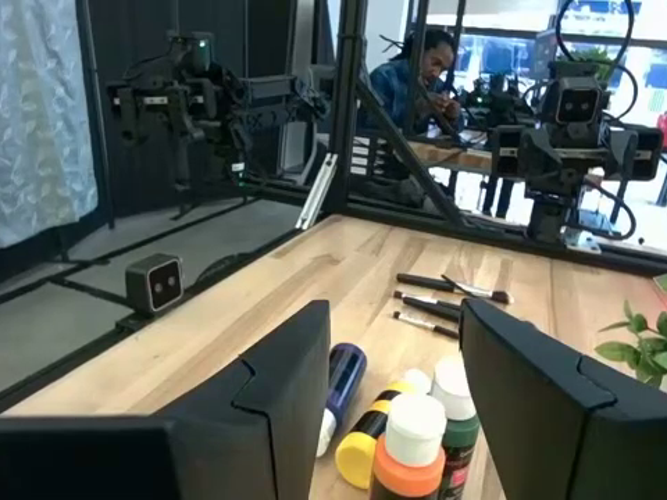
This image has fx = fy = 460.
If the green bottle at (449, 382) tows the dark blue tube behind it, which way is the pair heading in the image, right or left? Right
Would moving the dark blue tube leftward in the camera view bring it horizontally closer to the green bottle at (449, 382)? No
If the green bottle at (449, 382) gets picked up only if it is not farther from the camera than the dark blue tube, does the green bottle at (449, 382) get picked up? Yes
